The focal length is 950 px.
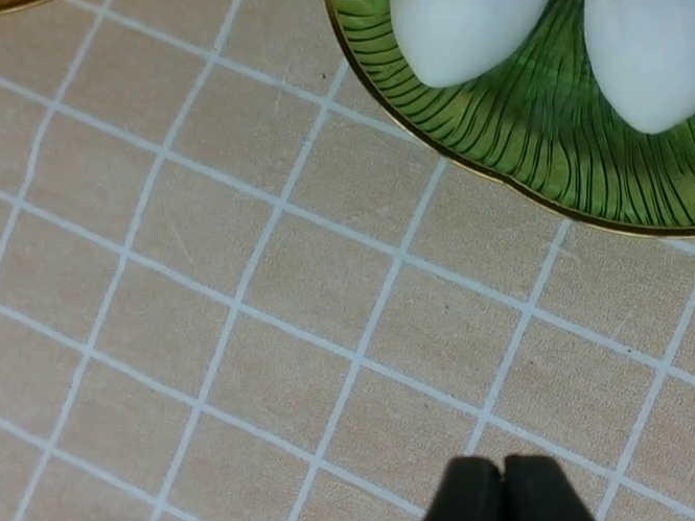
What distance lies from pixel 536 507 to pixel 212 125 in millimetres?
279

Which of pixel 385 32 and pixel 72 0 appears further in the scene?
pixel 72 0

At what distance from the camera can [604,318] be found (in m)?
0.310

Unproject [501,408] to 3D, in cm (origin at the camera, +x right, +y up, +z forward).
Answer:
(5.2, -5.1, 31.9)

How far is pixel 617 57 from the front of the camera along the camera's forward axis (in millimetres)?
279

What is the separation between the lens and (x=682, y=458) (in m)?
0.299

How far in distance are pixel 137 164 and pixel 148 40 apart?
0.046 m

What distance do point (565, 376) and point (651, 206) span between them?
6.7 centimetres

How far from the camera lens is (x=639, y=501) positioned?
0.303 m

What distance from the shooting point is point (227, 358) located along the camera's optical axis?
35.0 centimetres

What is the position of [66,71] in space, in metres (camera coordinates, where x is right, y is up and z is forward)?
(-0.104, 0.071, 0.376)

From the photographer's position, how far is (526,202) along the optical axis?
0.320 m

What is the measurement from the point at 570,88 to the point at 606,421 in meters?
0.113

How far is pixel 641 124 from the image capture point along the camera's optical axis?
29.3 cm

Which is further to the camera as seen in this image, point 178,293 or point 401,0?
point 178,293

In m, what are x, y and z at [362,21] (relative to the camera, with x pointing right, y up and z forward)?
(0.005, 0.078, 0.311)

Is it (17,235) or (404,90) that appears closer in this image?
(404,90)

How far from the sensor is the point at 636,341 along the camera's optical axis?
306 mm

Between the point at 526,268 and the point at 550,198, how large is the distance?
0.041 meters

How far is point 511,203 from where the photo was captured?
0.322 metres

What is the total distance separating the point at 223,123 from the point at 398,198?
7.2 centimetres
